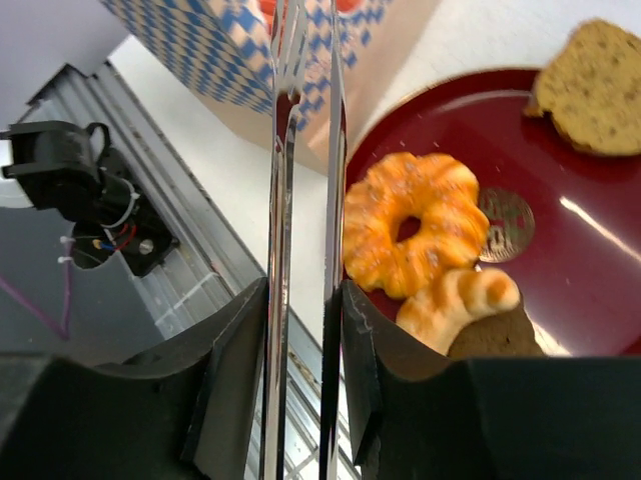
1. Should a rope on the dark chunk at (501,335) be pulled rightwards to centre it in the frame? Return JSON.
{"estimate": "no"}
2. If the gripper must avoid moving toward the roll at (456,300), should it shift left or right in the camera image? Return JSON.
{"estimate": "left"}
